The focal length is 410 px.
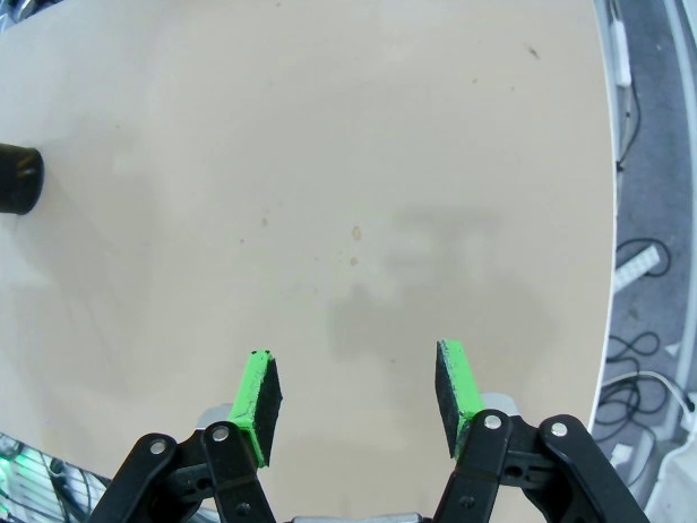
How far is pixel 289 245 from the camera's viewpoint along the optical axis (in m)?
0.338

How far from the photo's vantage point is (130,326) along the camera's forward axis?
1.179 ft

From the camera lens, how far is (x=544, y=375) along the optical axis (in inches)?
12.53

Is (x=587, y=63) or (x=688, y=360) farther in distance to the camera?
(x=688, y=360)

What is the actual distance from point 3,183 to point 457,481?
47.1 cm

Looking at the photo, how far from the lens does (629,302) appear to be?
106.1 centimetres

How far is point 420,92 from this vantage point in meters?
0.322

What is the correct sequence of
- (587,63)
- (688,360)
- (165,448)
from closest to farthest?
(165,448) → (587,63) → (688,360)

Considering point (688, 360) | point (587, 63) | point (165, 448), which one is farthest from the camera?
point (688, 360)

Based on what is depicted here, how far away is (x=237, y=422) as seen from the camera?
10.1cm

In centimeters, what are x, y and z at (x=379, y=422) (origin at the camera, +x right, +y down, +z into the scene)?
(2.7, 13.9, 33.6)

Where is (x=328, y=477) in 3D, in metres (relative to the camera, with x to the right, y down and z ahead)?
(-0.019, 0.199, 0.343)

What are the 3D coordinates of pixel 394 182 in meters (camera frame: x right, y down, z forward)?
(0.037, -0.064, 0.327)

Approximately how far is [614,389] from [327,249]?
1.218 m

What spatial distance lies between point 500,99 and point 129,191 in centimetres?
35.1

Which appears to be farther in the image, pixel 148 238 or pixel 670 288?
pixel 670 288

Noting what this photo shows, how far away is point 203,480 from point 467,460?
0.067 meters

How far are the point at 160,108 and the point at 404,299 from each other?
0.291 m

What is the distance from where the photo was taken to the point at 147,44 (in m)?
0.349

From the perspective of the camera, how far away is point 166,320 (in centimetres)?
35.4

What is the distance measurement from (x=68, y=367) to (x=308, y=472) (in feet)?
0.946

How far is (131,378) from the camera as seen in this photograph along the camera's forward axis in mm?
362

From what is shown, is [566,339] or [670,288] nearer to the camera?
[566,339]
